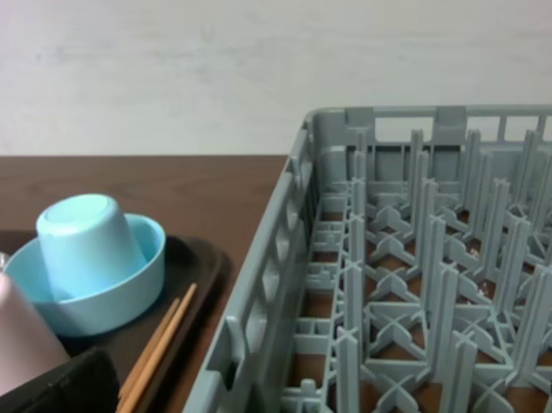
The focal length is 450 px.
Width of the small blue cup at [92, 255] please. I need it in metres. Around 0.062 m.
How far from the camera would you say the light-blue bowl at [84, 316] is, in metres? Around 0.320 m.
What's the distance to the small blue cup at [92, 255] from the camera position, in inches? Around 12.2 in.
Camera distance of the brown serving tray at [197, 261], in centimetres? Around 39.8 cm.
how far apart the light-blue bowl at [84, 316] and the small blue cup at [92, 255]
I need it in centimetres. Around 4.7 cm.
